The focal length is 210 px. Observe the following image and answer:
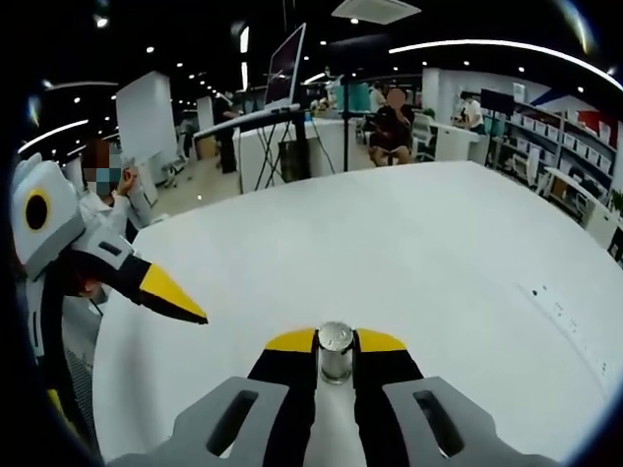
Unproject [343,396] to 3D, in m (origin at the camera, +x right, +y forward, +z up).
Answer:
(0.022, 0.121, -0.124)

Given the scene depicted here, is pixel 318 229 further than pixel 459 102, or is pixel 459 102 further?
pixel 459 102

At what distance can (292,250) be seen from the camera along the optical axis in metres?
0.274

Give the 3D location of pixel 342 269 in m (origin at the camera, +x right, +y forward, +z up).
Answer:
(0.035, 0.236, -0.042)

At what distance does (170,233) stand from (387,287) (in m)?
0.388

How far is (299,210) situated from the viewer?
36.1 centimetres

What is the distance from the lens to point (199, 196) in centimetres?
245.9

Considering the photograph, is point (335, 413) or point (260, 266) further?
point (260, 266)

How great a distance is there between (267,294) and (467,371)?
215 millimetres

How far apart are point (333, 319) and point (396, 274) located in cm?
9.1

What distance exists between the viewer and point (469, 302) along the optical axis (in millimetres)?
169

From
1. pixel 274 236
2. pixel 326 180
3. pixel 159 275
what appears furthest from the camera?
pixel 326 180

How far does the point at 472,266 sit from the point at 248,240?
31.9 centimetres

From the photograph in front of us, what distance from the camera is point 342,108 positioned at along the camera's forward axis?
1.487 m

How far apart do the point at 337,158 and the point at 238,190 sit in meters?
1.299

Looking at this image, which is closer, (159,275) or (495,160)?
(159,275)

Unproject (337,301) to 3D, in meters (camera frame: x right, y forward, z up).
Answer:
(0.025, 0.201, -0.068)

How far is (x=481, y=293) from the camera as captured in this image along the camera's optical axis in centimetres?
17.4

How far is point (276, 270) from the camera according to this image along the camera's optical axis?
24.3 cm

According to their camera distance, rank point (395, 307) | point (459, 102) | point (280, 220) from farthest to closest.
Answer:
point (459, 102), point (280, 220), point (395, 307)

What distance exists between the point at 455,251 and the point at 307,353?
258 millimetres

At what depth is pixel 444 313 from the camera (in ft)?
0.548

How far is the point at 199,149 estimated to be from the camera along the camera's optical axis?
156.46 inches
